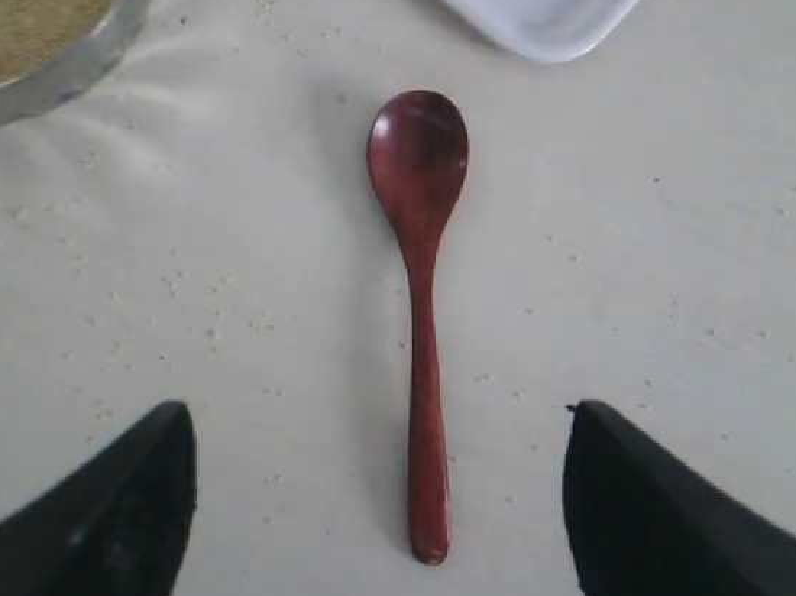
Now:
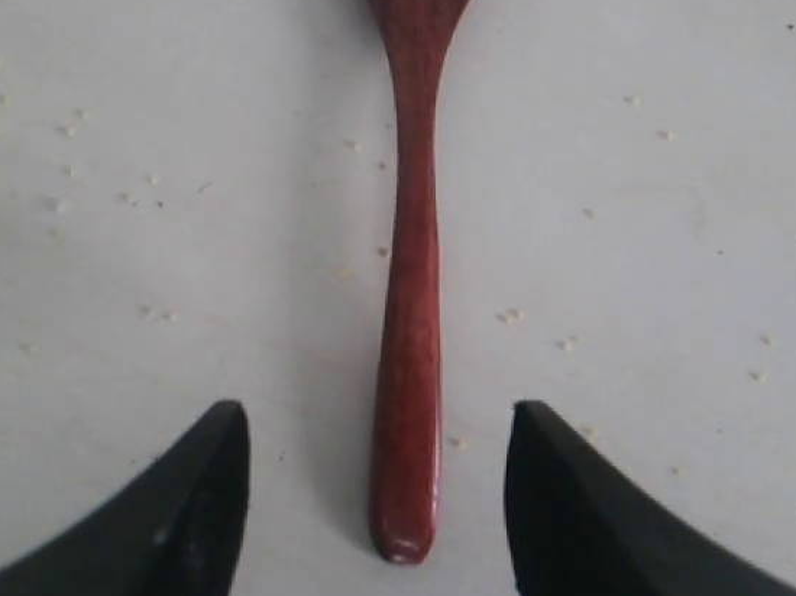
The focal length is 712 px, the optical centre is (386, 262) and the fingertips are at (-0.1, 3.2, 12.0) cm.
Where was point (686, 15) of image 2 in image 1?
[586, 184]
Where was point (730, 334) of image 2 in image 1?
[625, 380]
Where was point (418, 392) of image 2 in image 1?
[431, 437]
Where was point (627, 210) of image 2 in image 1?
[555, 308]
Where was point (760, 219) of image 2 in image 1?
[641, 305]
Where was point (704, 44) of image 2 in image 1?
[599, 201]
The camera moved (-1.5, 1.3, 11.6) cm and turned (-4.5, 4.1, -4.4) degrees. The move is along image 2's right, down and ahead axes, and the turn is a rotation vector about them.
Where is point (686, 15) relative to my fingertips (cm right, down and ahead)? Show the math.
Same point in image 1: (586, 184)
Lens distortion: small
Corrected for the turn = (586, 184) rotated by (4.5, -4.1, 4.4) degrees = (541, 142)
Shift in x = 541 - 686 = -145 px
Pixels from centre = 541 - 386 = 155 px
Depth = (focal length × move right - pixels from centre × move ahead) / shift = (712 × (-1.5) - 155 × 11.6) / (-145) = (-1068 - 1798) / (-145) = -2866 / (-145) = 19.8 cm
Right of the camera ≈ 8.2 cm
Down from the camera ≈ -6.8 cm
From the fingertips = (right, down, depth) - fingertips = (8.2, -6.8, 19.8) - (-0.1, 3.2, 12.0) = (8.3, -10.0, 7.8) cm
Is that point where the fingertips would close? no
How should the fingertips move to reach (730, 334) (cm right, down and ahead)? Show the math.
Same point in image 1: (625, 380)
Lens distortion: small
Corrected for the turn = (625, 380) rotated by (4.5, -4.1, 4.4) degrees = (560, 337)
Shift in x = 560 - 730 = -170 px
Pixels from centre = 560 - 386 = 174 px
Depth = (focal length × move right - pixels from centre × move ahead) / shift = (712 × (-1.5) - 174 × 11.6) / (-170) = (-1068 - 2018.4) / (-170) = -3086.4 / (-170) = 18.2 cm
Right of the camera = (x - centre x) × depth / focal length = (730 - 386) × 18.2 / 712 = 8.8 cm
Down from the camera = (y - centre y) × depth / focal length = (334 - 262) × 18.2 / 712 = 1.8 cm
From the fingertips = (right, down, depth) - fingertips = (8.8, 1.8, 18.2) - (-0.1, 3.2, 12.0) = (8.9, -1.4, 6.2) cm
Is that point where the fingertips would close? no
